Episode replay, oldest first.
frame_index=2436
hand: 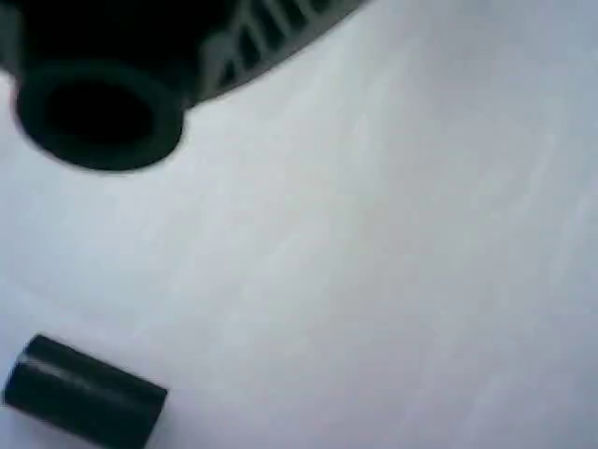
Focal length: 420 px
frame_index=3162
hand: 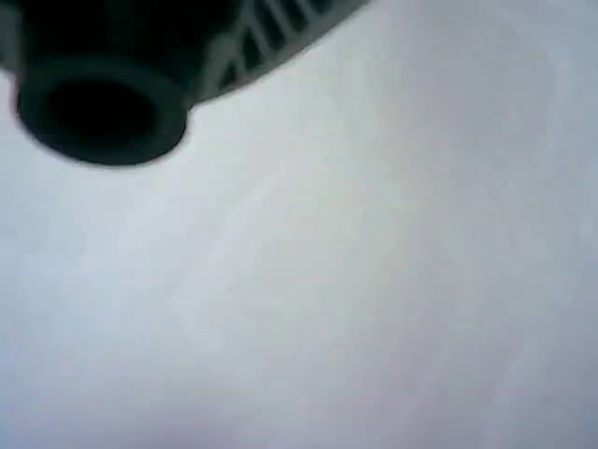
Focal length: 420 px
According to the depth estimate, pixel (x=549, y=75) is 0.19 metres from the camera.
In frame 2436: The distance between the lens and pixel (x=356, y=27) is 0.25 metres.
